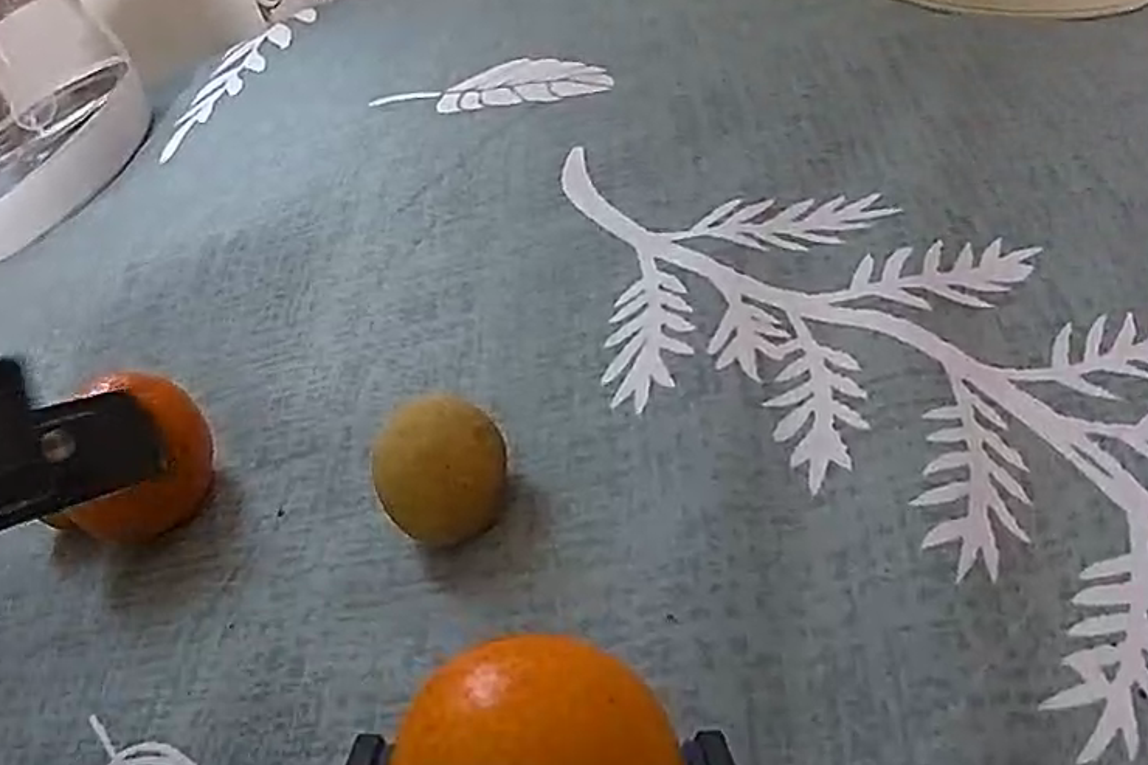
Operator: Can you tell me if the small yellow-green fruit at (439,449) is narrow enough for a gripper that opens to 4 cm? (Y/N)
Robot: Y
Operator: Does the grey-green leaf-print cloth at (1016,427) need to be pushed right or left to be horizontally centred in the photo?
Robot: left
Operator: Please say whether the grey-green leaf-print cloth at (1016,427) appears left or right of the small yellow-green fruit at (439,449) in the photo.
Robot: right
